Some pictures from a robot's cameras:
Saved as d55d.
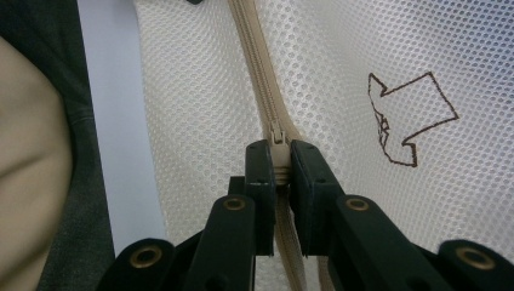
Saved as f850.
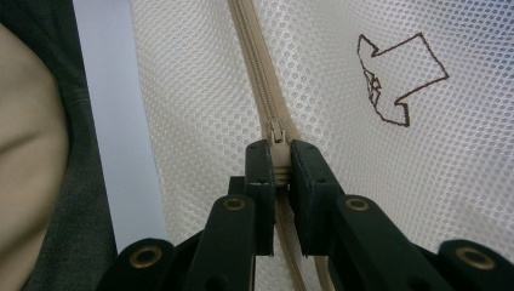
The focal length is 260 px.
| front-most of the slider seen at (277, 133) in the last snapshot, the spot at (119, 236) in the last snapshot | slider seen at (277, 133) in the last snapshot |
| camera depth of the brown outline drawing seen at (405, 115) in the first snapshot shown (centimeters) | 16.4 |
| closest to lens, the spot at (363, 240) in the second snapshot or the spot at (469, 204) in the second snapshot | spot at (363, 240) in the second snapshot |
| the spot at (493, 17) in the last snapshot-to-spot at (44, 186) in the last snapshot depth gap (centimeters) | 4.8 |
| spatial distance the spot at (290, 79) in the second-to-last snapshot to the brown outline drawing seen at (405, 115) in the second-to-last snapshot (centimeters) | 10.0 |
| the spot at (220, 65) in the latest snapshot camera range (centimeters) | 13.4 |
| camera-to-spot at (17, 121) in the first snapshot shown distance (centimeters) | 20.9 |
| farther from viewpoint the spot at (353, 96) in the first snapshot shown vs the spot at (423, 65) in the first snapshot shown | spot at (423, 65) in the first snapshot shown |
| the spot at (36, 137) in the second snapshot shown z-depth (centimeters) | 21.2 |
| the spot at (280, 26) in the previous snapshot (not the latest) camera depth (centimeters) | 10.8 |
